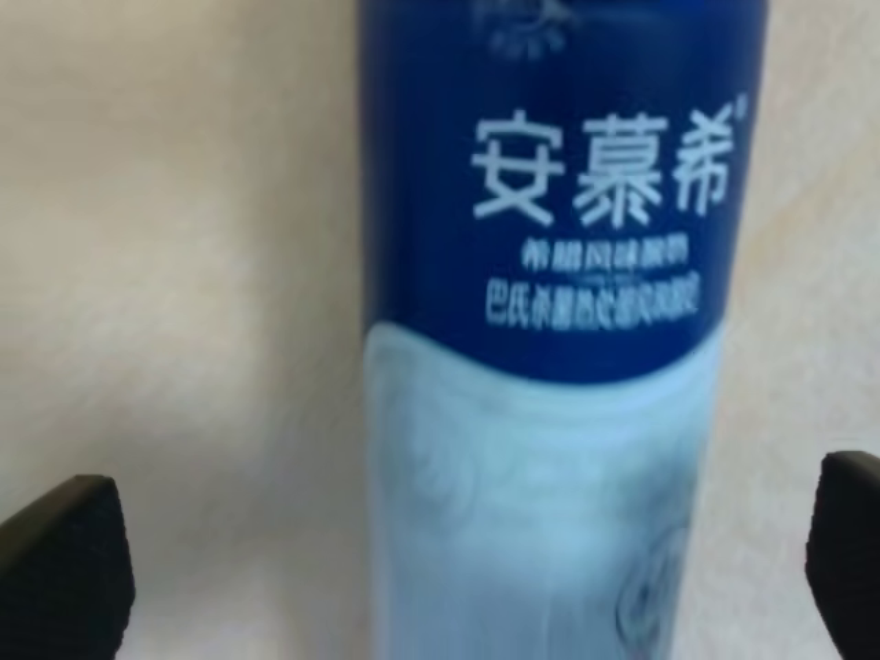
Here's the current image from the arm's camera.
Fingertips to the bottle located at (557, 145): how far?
2.4 inches
